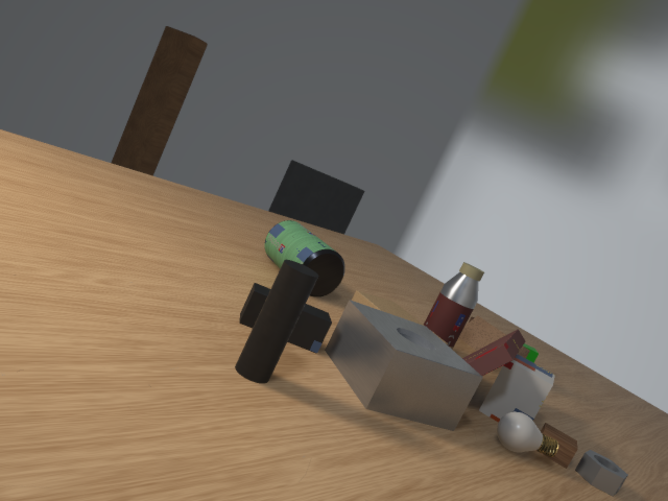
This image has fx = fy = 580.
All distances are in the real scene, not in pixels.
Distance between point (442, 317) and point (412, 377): 27.7 cm
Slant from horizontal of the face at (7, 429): 0°
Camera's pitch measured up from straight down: 81°
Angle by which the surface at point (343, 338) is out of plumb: 0°
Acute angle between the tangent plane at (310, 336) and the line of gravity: 0°
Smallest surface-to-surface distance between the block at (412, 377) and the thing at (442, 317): 15.3 cm
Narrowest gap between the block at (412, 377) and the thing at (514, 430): 4.5 cm
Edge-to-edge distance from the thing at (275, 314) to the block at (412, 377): 8.6 cm
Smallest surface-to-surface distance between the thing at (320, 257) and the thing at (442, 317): 12.5 cm
